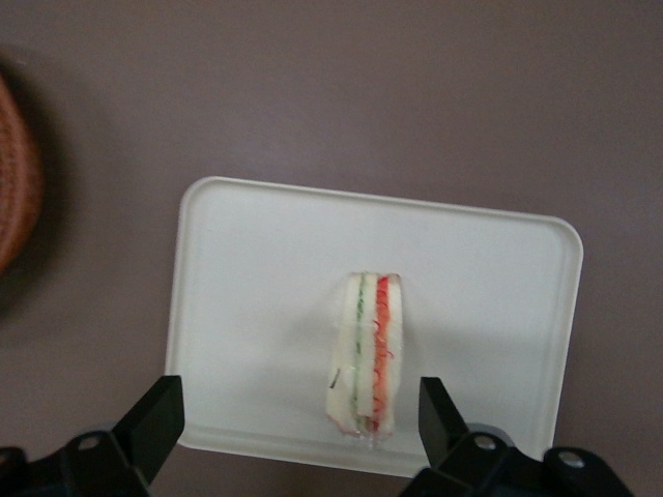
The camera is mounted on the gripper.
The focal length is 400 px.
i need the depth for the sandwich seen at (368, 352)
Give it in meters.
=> Approximately 0.361 meters.
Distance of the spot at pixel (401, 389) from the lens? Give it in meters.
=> Approximately 0.390 meters.
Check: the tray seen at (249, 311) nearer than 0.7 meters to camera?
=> Yes.
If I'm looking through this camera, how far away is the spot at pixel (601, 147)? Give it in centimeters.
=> Approximately 37.4 centimeters.
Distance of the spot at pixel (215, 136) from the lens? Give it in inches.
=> Approximately 15.2 inches.
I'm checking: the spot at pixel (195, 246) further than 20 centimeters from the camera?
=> Yes.
